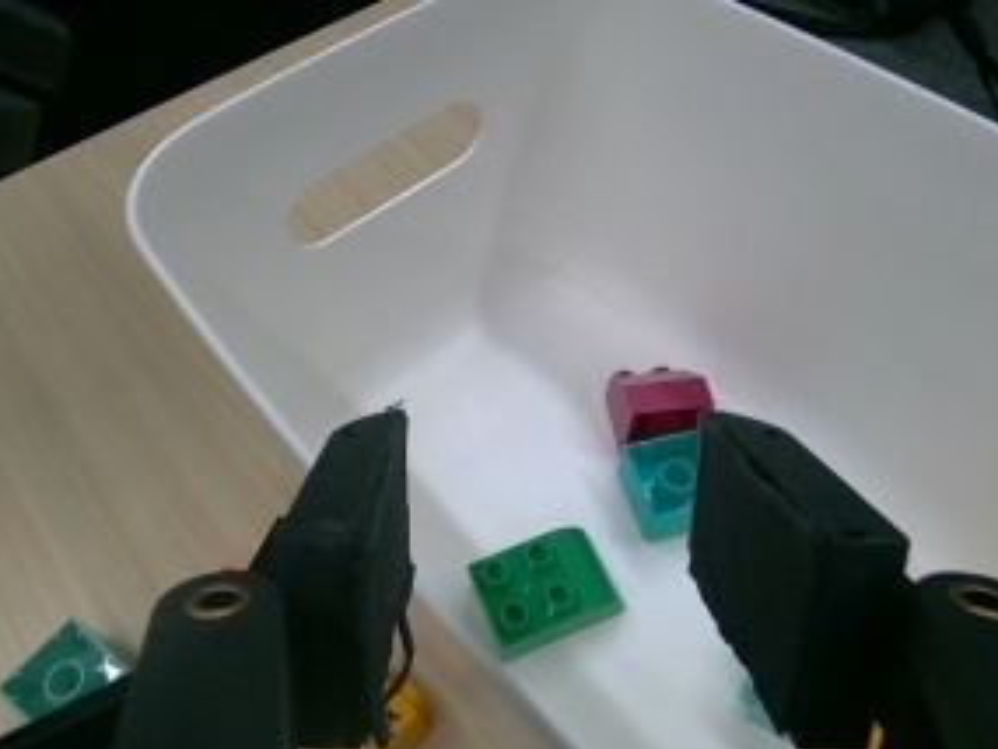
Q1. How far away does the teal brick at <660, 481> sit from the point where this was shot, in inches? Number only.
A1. 10.8

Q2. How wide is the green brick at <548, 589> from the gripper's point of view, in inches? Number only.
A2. 1.7

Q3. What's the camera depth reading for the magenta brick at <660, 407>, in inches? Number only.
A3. 11.1

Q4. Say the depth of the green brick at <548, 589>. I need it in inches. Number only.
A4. 10.1

